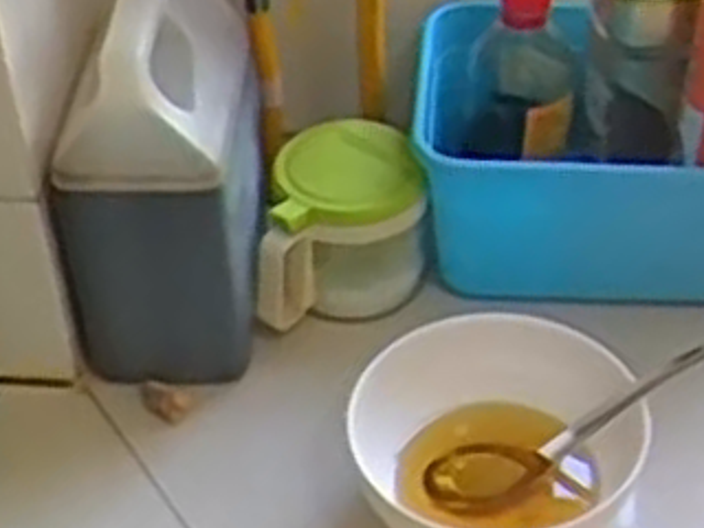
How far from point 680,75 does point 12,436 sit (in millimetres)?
429

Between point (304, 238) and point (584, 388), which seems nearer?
point (584, 388)

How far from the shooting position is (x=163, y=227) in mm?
773

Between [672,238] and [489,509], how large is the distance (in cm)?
22.3

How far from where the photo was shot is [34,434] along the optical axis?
2.686ft

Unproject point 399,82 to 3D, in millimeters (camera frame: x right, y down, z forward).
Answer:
(30, -115, 915)

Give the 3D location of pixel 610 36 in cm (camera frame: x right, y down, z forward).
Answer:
(15.3, -13.4, 84.5)

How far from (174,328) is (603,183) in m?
0.258

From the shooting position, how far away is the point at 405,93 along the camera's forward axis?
0.910m

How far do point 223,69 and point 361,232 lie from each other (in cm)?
12.1

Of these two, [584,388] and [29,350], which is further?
[29,350]

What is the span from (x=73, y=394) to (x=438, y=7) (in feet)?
1.057

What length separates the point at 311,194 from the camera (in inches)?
33.00

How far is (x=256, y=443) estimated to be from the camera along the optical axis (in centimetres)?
81.7

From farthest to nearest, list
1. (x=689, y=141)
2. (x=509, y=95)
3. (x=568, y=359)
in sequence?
(x=509, y=95)
(x=689, y=141)
(x=568, y=359)

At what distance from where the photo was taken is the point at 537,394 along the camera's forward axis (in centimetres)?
76.3

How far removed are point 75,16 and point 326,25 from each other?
149 mm

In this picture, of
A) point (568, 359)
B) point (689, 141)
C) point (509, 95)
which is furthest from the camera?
point (509, 95)

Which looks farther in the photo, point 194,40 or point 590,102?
point 590,102

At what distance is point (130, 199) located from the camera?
2.492 ft

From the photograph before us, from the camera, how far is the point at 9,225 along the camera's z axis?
777 mm

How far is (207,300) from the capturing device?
0.809 m

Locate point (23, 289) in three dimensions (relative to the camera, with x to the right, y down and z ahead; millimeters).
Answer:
(-181, 14, 806)
